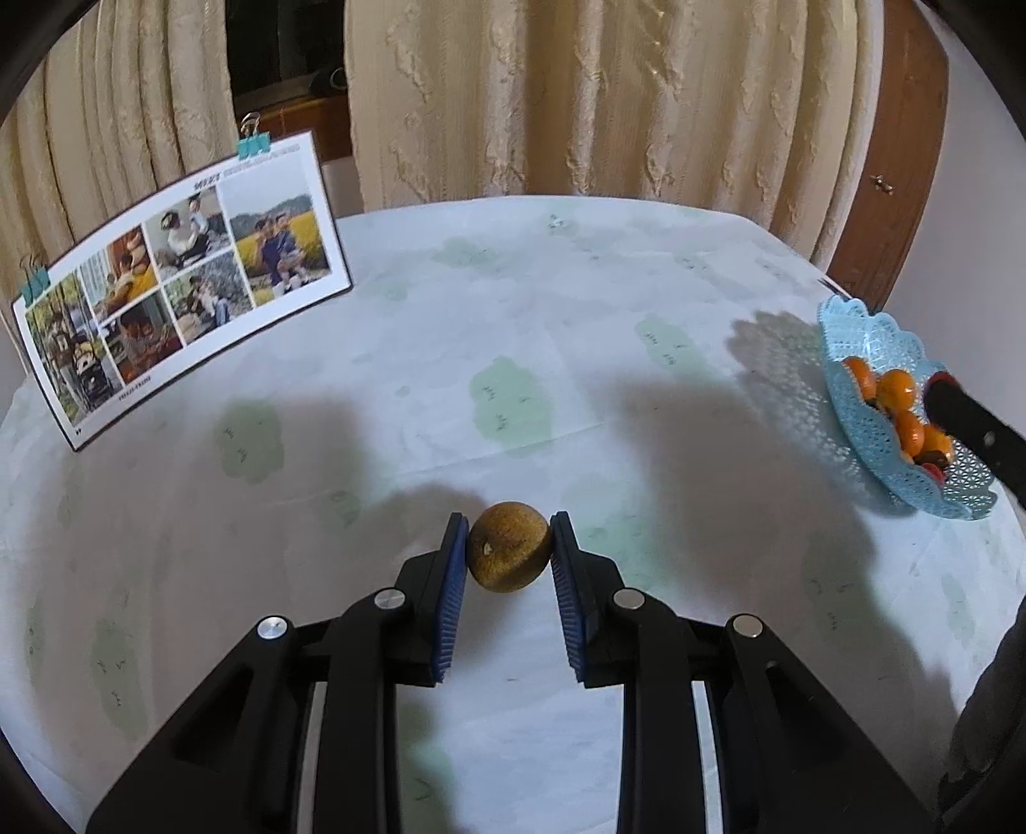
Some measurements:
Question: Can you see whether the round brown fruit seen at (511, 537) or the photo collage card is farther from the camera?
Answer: the photo collage card

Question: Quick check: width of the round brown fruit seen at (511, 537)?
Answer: approximately 2.4 cm

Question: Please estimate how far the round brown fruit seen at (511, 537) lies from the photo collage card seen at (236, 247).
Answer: approximately 28.2 cm

